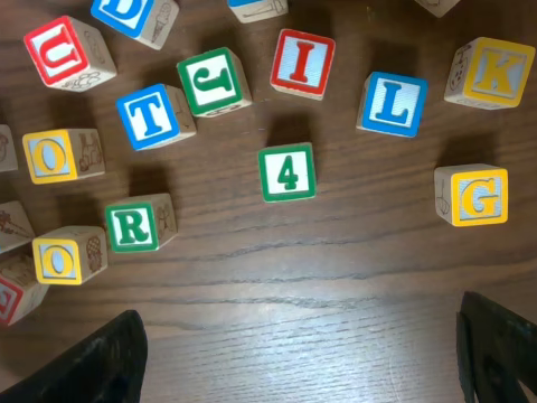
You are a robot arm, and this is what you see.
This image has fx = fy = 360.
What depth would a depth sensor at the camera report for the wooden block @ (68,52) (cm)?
20.0 cm
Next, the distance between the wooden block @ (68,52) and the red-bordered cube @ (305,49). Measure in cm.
13.2 cm
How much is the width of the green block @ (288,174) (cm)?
2.9 cm
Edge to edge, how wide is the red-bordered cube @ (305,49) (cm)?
3.0 cm
